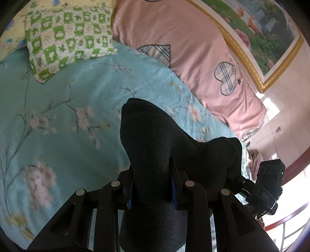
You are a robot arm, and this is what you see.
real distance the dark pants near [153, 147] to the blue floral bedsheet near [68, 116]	7.6 inches
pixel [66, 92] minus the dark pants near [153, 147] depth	4.3 inches
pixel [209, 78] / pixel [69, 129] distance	23.8 inches
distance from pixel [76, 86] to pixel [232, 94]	29.6 inches
